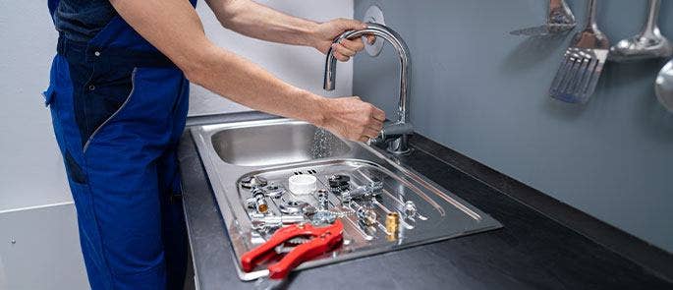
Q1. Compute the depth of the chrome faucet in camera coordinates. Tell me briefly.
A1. 57.3 in from the camera.

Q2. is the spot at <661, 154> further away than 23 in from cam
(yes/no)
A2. Yes

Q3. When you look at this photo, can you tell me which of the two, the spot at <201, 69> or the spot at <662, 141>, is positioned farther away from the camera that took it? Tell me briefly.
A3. Probably the spot at <201, 69>.

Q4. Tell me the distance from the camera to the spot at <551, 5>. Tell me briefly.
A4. 43.9 in or so.

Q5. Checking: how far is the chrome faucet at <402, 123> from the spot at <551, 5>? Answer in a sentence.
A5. My estimate is 18.2 in.

